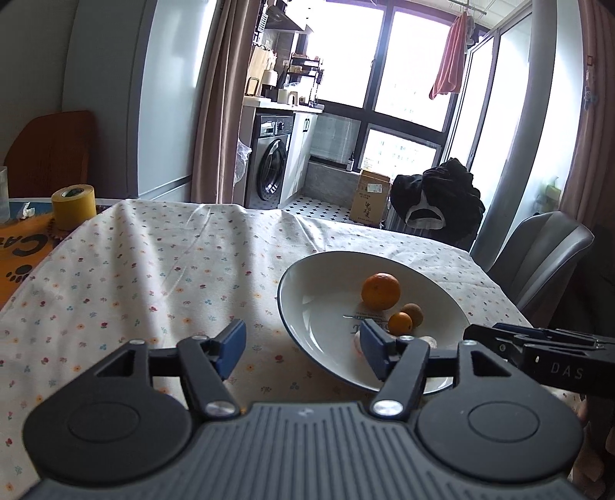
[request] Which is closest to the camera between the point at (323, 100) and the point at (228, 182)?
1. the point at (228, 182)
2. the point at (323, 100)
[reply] 1. the point at (228, 182)
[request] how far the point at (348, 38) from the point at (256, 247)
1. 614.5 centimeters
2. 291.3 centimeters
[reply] 2. 291.3 centimeters
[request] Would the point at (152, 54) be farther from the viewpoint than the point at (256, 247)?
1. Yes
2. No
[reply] 1. Yes
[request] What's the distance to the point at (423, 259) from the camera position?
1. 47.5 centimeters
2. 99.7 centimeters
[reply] 1. 47.5 centimeters
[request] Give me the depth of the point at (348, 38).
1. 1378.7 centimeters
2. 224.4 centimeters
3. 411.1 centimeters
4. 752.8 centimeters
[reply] 2. 224.4 centimeters
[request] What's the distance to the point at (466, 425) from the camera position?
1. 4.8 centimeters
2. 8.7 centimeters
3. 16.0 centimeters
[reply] 1. 4.8 centimeters
